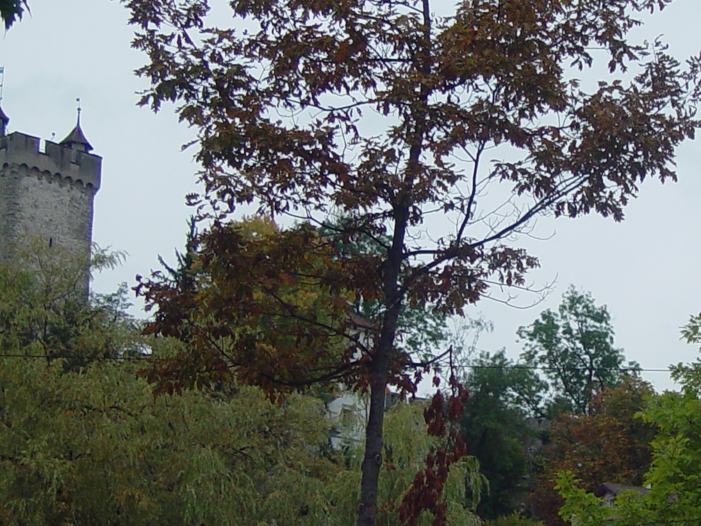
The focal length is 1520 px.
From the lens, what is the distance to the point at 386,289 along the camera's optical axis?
38.8 feet

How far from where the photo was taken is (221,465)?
24864 mm

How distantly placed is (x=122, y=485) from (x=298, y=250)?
13.2 m

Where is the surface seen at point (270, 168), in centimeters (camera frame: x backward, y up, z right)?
(-1184, 73, -60)

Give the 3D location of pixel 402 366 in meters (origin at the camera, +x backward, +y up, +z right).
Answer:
(-11.60, -0.79, 0.39)

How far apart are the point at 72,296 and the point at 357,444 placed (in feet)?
20.2

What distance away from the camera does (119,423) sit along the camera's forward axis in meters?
25.3

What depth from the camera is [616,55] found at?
485 inches

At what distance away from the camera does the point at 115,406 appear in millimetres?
25750

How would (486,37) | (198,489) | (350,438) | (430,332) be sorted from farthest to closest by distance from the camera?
(430,332), (350,438), (198,489), (486,37)

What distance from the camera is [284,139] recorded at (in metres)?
11.8

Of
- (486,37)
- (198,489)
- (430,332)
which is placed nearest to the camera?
(486,37)

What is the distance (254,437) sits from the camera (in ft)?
87.3

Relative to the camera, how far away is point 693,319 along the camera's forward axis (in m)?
28.4

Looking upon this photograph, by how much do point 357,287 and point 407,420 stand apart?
1734 cm

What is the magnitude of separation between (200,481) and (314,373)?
12408 millimetres

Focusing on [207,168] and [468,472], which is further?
[468,472]

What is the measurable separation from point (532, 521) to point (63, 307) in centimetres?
4313

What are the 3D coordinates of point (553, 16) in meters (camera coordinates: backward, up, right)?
(-12.02, 1.96, 1.61)

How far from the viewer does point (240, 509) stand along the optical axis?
80.8 feet

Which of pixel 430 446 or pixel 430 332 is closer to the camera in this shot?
pixel 430 446

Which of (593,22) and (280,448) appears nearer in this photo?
(593,22)

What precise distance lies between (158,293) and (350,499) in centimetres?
1366
